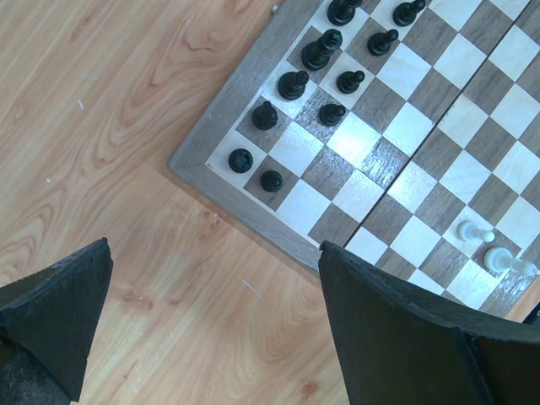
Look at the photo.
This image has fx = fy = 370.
Prompt: What's the camera's distance to the small black pawn at <294, 79>? Roughly is fine.
Response: 9 in

Prompt: Measure how far the white pawn at <471, 234> is from the gripper's fingertips. Roughly is fine.
Response: 9 in

Prompt: aim check on the round-headed black chessman at <381, 40>, tolerance 2 in
Reply YES or NO.
Response: NO

Prompt: How far must the jaws travel forward to reach the level of the round-headed black chessman at <381, 40>? Roughly is fine.
Response: 7 in

Prompt: The small black pawn at <294, 79>, left of the hand or right of it?
Response: Right

